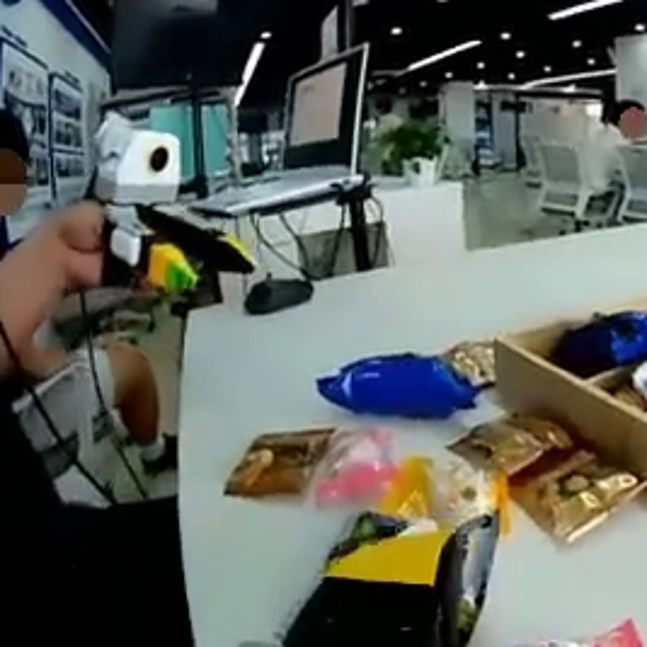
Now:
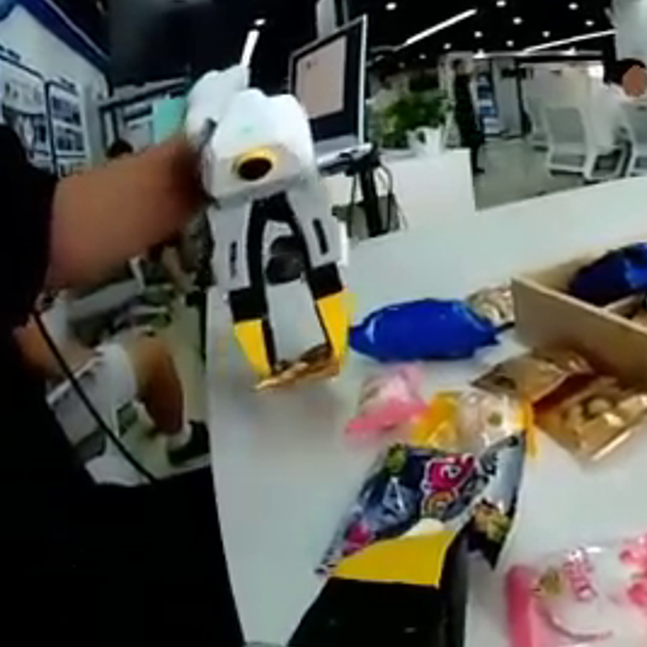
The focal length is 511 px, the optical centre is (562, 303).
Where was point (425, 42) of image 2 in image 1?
[427, 69]
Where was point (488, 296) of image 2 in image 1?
[469, 351]
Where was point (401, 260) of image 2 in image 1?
[384, 303]
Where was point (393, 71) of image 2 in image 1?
[394, 96]
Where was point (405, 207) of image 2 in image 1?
[394, 238]
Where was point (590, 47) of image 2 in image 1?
[590, 85]
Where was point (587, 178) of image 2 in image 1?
[578, 218]
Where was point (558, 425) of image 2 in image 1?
[534, 501]
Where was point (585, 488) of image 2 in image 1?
[559, 567]
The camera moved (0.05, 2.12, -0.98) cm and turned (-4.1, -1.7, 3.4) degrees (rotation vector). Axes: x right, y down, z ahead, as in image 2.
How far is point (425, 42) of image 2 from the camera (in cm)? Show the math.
Same point in image 1: (427, 69)
Lens distortion: too large to triangulate
Depth by eye ≈ 508.9 cm
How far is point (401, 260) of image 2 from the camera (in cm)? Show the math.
Same point in image 1: (384, 303)
Lens distortion: too large to triangulate
Depth by eye ≈ 64.3 cm
